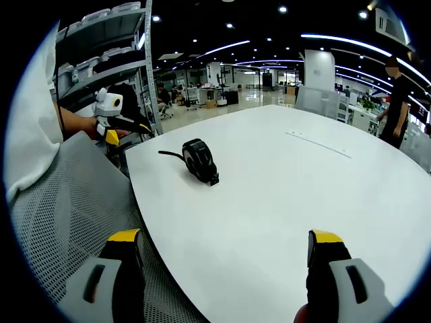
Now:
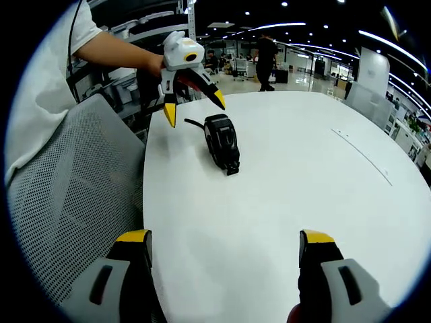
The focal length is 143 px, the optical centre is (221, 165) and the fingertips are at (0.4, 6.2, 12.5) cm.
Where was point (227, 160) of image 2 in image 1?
[208, 174]
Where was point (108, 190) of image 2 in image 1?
[107, 222]
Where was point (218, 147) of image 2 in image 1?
[199, 164]
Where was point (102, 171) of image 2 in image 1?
[99, 204]
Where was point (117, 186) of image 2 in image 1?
[115, 217]
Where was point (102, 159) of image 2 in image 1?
[96, 192]
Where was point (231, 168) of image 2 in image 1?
[212, 179]
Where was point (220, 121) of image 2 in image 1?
[197, 144]
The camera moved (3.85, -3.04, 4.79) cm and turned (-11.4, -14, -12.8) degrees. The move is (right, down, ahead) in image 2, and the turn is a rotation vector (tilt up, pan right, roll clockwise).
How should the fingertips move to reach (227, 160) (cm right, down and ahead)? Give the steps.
Same point in image 1: (208, 174)
Lens distortion: small
Without the rotation = (208, 174) rotated by (11.4, 14, 12.8) degrees = (245, 146)
Shift in x = 245 - 227 = 18 px
Pixels from centre = 245 - 221 = 24 px
Depth = (focal length * move right - pixels from centre * move ahead) / shift = (143 * 3.85 - 24 * 4.79) / 18 = (550.55 - 114.96) / 18 = 435.59 / 18 = 24.2 cm
Right of the camera = (x - centre x) * depth / focal length = (227 - 221) * 24.2 / 143 = 1.0 cm
Down from the camera = (y - centre y) * depth / focal length = (160 - 165) * 24.2 / 143 = -0.8 cm
Offset = (right, down, depth) - fingertips = (1.0, -0.8, 24.2) - (0.4, 6.2, 12.5) = (0.6, -7.0, 11.7) cm
Would the fingertips close on that exact spot? no
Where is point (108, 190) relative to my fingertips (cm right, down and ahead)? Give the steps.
Same point in image 1: (107, 222)
Lens distortion: noticeable, but triangulation still works here
Without the rotation = (107, 222) rotated by (11.4, 14, 12.8) degrees = (154, 167)
Shift in x = 154 - 108 = 46 px
Pixels from centre = 154 - 221 = -67 px
Depth = (focal length * move right - pixels from centre * move ahead) / shift = (143 * 3.85 - (-67) * 4.79) / 46 = (550.55 - (-320.93)) / 46 = 871.48 / 46 = 18.9 cm
Right of the camera ~ -19.8 cm
Down from the camera ~ 4.5 cm
Offset = (right, down, depth) - fingertips = (-19.8, 4.5, 18.9) - (0.4, 6.2, 12.5) = (-20.2, -1.7, 6.4) cm
Would the fingertips close on that exact spot? no
